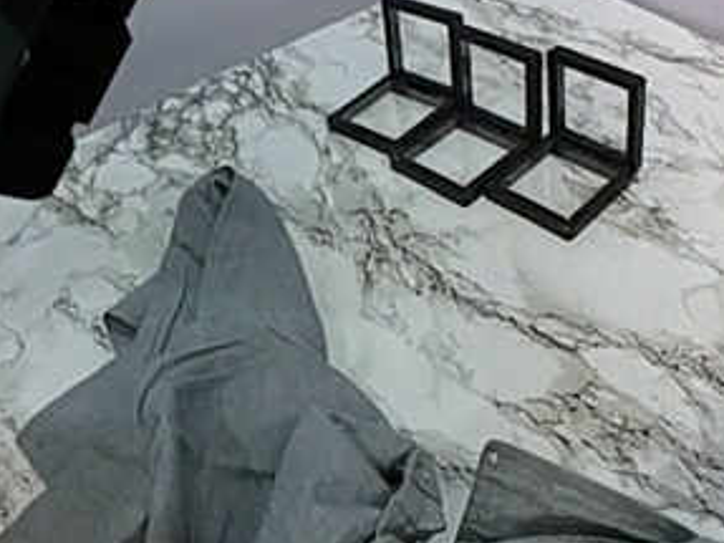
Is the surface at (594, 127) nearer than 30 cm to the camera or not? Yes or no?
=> no
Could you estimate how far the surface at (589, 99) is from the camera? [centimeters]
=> The surface at (589, 99) sits about 61 cm away.
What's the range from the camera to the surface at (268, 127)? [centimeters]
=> The camera is 64 cm from the surface at (268, 127).
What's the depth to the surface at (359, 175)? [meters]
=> It's 0.58 m away.
